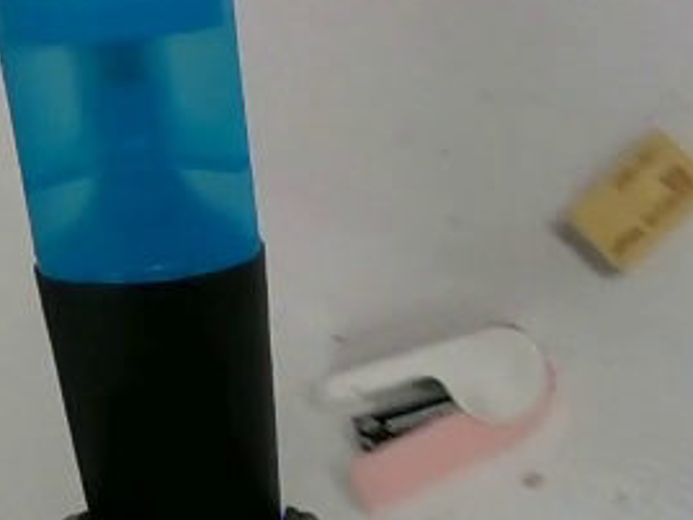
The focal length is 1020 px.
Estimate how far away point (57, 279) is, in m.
0.120
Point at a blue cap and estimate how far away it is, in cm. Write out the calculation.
Position in the image: (140, 140)
Opposite edges: (16, 138), (243, 113)
Apparent size = sqrt((243 - 16)^2 + (138 - 113)^2) = 228 px
Actual size ≈ 2.6 cm
Distance from the camera = focal length * actual size / apparent size = 1020 * 2.6 / 228 = 11.6 cm
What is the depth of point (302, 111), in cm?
31.3
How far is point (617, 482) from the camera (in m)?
0.282
